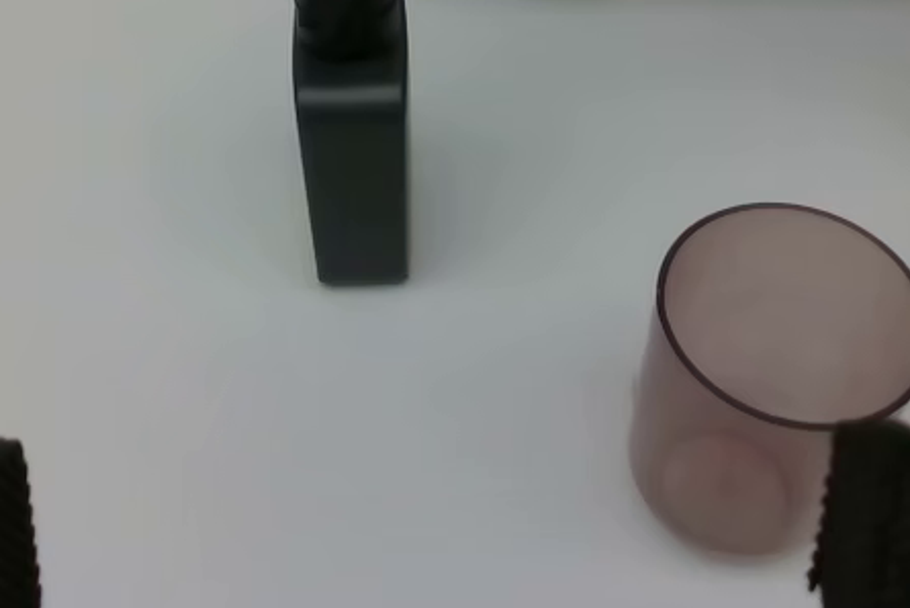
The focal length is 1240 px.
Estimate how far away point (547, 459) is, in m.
0.394
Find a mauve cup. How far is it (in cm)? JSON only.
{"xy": [794, 332], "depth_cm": 35.2}
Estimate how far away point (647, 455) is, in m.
0.365
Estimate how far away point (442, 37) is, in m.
0.517
